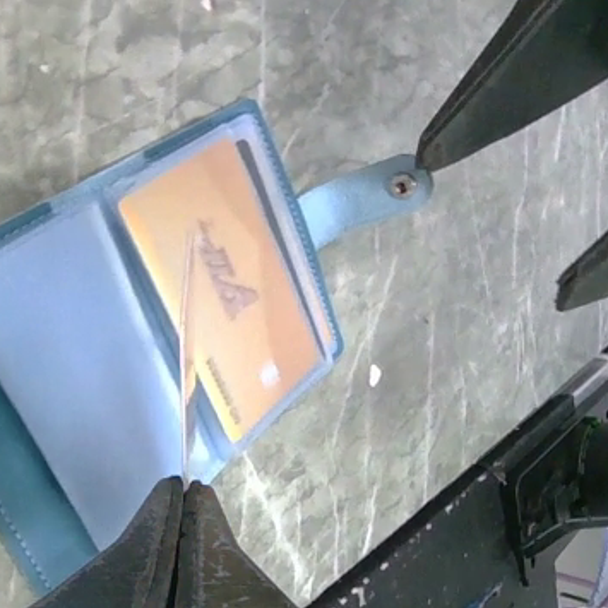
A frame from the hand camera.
If an object at the centre and the gold credit card at pixel 192,216 were listed from left to right, would the gold credit card at pixel 192,216 be listed before or after the centre object?
Before
Which vertical edge of the frame is not the closest one to the gold credit card at pixel 192,216, right or left?
Right
